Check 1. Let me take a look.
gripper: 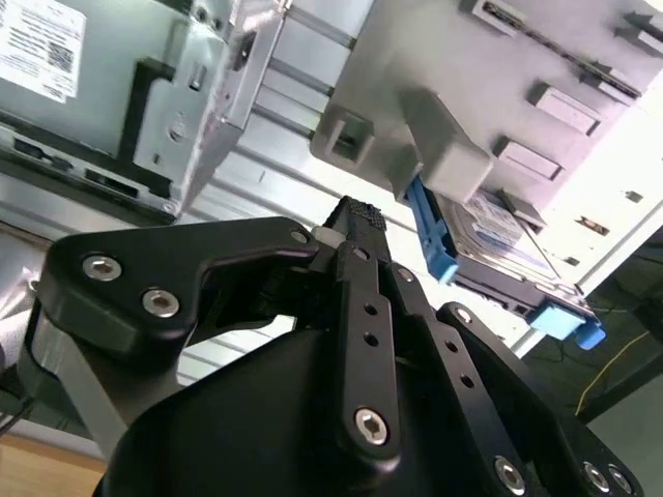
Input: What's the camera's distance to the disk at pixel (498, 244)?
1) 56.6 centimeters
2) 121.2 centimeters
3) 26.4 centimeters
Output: 3) 26.4 centimeters
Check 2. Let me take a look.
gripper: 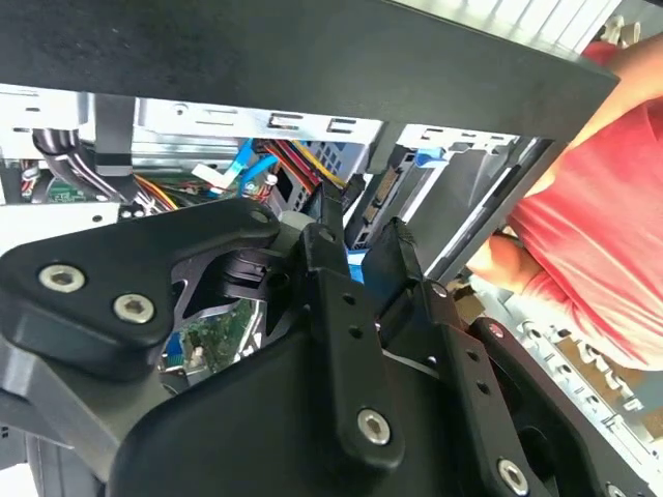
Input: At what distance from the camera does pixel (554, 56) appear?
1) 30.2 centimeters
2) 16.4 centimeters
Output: 2) 16.4 centimeters
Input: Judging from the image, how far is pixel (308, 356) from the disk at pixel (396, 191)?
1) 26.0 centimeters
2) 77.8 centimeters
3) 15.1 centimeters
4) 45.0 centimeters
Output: 3) 15.1 centimeters
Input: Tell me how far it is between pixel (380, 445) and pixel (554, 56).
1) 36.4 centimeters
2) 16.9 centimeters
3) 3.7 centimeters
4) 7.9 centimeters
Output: 2) 16.9 centimeters
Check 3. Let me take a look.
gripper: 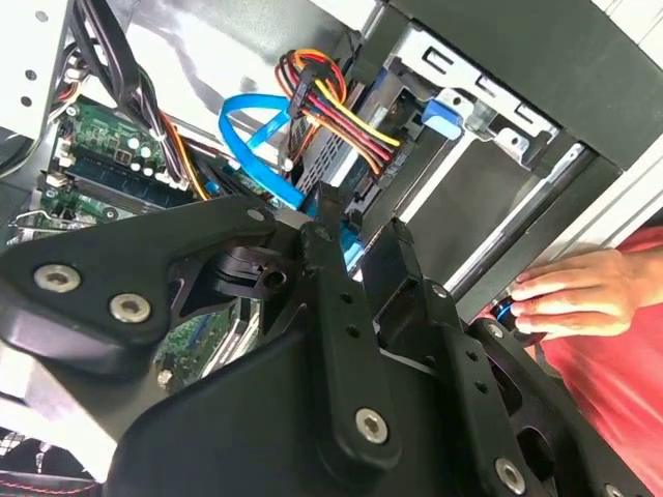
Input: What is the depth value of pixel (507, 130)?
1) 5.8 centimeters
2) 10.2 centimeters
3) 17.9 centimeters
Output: 3) 17.9 centimeters
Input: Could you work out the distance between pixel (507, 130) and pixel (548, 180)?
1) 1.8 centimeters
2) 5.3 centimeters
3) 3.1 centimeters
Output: 3) 3.1 centimeters
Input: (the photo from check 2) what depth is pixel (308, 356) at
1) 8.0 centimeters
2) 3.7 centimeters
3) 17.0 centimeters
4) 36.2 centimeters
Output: 1) 8.0 centimeters
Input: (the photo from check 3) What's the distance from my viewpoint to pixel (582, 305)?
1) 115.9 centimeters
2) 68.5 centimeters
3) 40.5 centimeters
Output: 3) 40.5 centimeters
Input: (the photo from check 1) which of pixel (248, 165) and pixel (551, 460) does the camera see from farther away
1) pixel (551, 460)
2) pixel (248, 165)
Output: 2) pixel (248, 165)
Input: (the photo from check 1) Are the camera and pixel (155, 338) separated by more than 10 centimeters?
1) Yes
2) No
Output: 2) No
